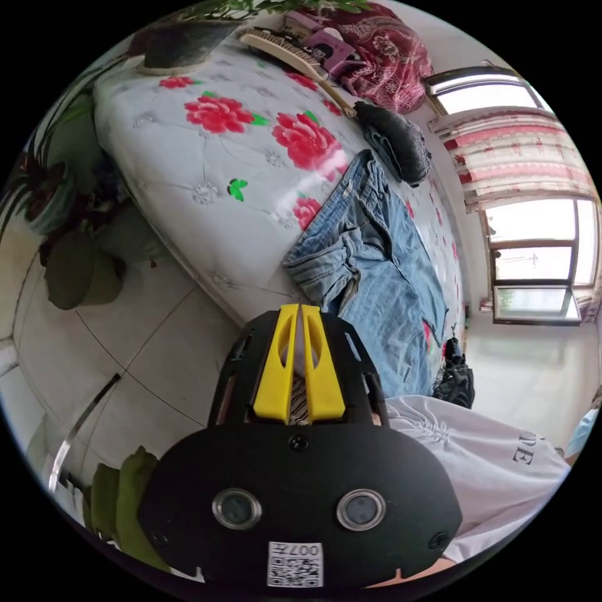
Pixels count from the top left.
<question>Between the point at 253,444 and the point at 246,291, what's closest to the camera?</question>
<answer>The closer one is the point at 253,444.</answer>
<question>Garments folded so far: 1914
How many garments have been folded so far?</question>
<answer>1914 garments</answer>
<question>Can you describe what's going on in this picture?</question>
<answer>A black gripper with yellow fingers is held over a bed with a floral cover, where a pair of jeans and other items lie, with potted plants and windows around the room.</answer>
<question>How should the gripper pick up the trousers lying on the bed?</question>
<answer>Pinch the waistband and lift gently.</answer>
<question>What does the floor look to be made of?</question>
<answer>Pale tiles, probably ceramic.</answer>
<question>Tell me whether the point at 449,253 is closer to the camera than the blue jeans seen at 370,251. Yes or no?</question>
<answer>no</answer>
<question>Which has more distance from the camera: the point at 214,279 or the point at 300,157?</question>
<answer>The point at 300,157 is the farther one.</answer>
